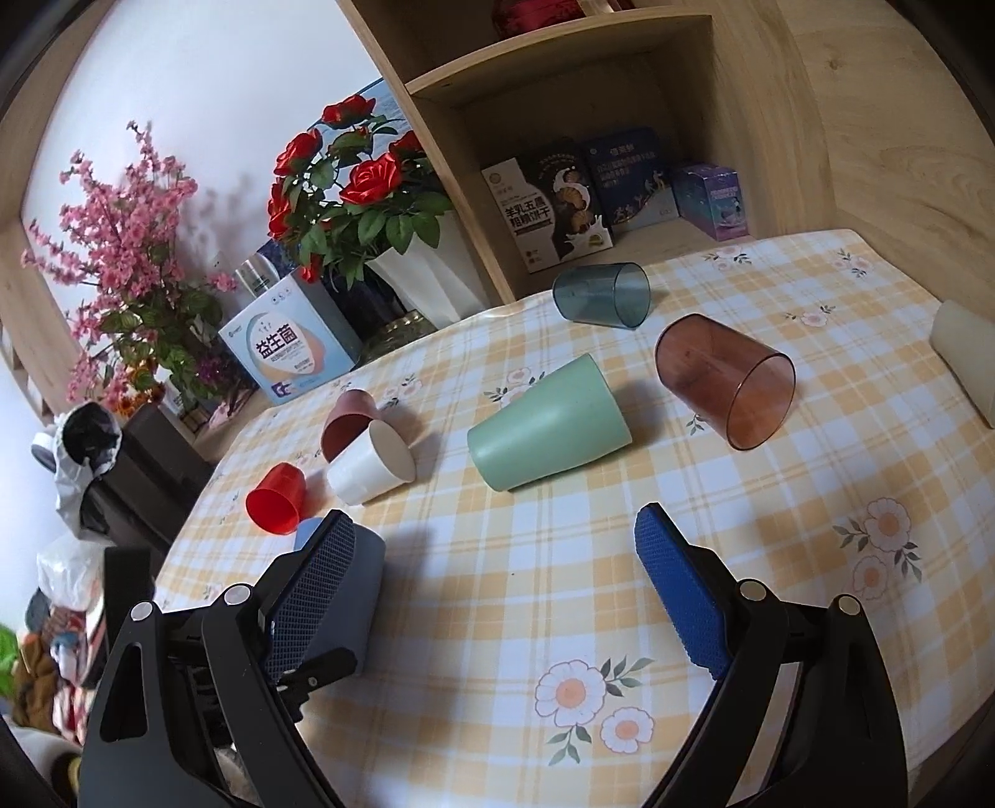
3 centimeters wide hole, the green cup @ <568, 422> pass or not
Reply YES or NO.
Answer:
NO
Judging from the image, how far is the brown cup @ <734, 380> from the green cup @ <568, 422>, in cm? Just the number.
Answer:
11.2
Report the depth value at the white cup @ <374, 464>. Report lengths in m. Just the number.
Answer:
0.319
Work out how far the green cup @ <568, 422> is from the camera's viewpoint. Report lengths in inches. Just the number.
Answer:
9.8
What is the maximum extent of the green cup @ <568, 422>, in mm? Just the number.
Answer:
106
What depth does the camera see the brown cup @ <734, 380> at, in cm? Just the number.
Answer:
19.7
